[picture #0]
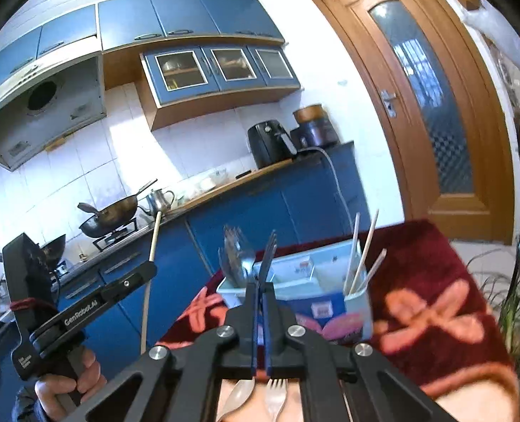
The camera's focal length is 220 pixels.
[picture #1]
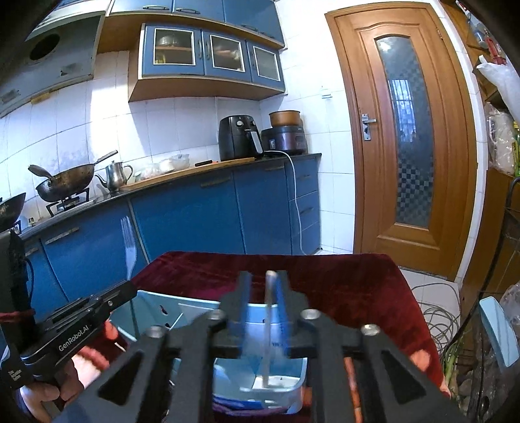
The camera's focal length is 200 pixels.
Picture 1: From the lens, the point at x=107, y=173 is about 78.8 cm away.
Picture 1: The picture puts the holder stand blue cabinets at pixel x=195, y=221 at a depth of 77.3 cm.
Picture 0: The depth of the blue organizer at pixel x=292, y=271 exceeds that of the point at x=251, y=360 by 22.0 cm.
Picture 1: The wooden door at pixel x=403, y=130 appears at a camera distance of 86.6 cm.
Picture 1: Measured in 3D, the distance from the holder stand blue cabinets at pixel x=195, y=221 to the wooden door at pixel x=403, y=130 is 125.2 cm.
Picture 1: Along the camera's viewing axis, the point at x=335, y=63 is 95.2 cm out.
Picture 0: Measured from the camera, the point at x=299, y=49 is 131.5 cm away.
